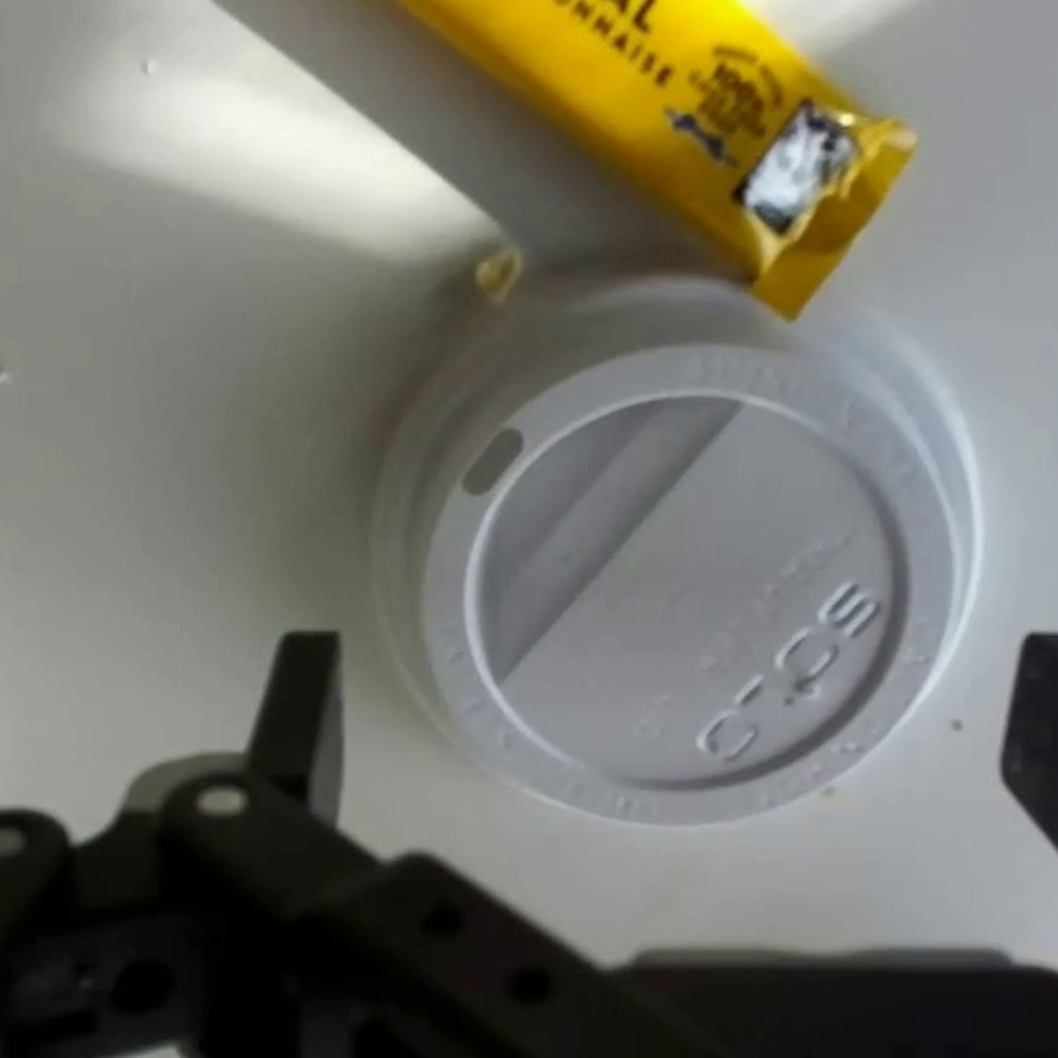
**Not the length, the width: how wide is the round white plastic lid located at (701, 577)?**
9.1cm

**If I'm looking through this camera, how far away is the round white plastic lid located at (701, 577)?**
That's 19.2cm.

